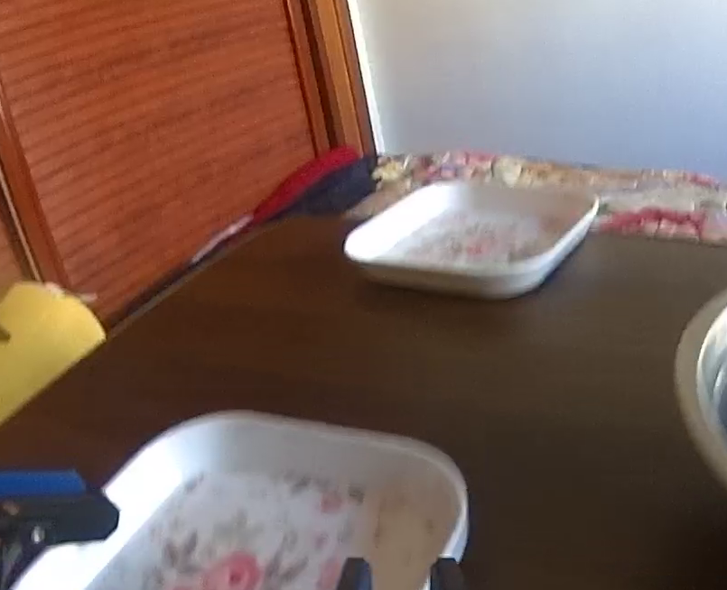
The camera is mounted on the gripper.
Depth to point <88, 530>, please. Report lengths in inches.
8.3 inches.
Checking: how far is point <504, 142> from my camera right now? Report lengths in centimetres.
It's 223.0 centimetres away.
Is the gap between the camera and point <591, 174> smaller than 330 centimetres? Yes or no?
yes
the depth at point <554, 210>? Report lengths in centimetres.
Roughly 46.8 centimetres.
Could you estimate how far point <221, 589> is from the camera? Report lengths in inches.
Approximately 8.8 inches.
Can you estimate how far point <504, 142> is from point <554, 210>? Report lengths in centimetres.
~185.4 centimetres
